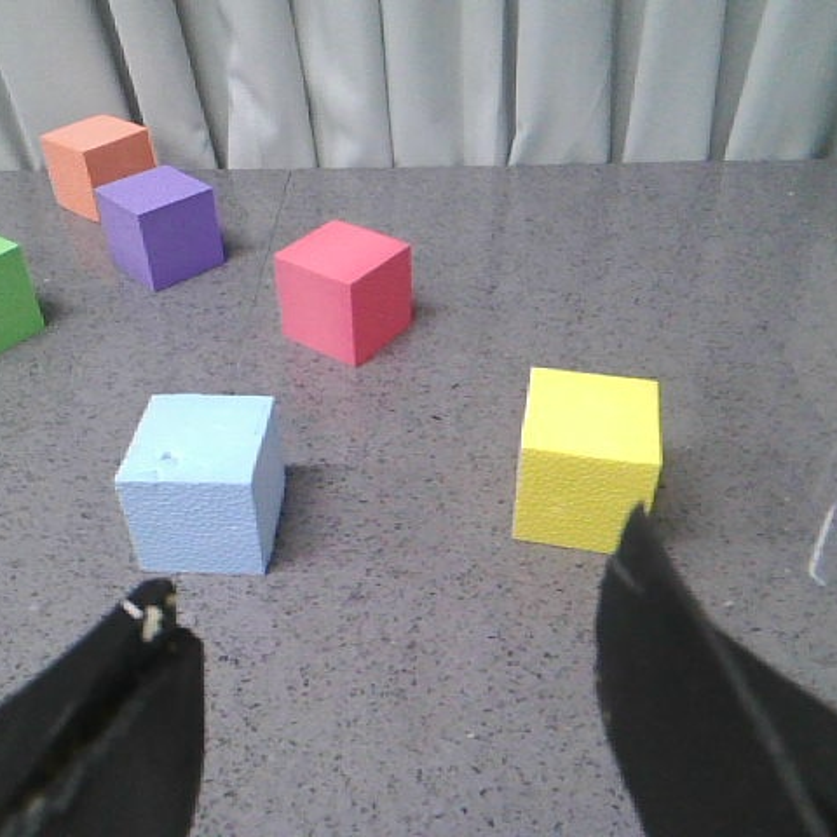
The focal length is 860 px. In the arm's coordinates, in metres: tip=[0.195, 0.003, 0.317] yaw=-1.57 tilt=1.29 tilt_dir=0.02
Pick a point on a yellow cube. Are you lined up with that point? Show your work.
Yellow cube: at (592, 440)
Spot straight below the gripper: below the picture
Error right in the picture: about 0.081 m
Error up in the picture: about 0.219 m
Picture right, in the arm's axes = (cos(yaw), sin(yaw)) = (cos(-1.57), sin(-1.57)) = (0.001, -1.000)
Picture up, in the arm's axes = (-sin(yaw), cos(yaw)) = (1.000, 0.001)
Move = error right * picture right + error up * picture up = 0.081 * (0.001, -1.000) + 0.219 * (1.000, 0.001) = (0.219, -0.081) m
New position = tip + move = (0.195, 0.003) + (0.219, -0.081) = (0.414, -0.078) m
Distance to move = sqrt(0.219^2 + (-0.081)^2) = 0.233 m
Lined up (within 0.02 m)? 0.233 >= 0.02, so no
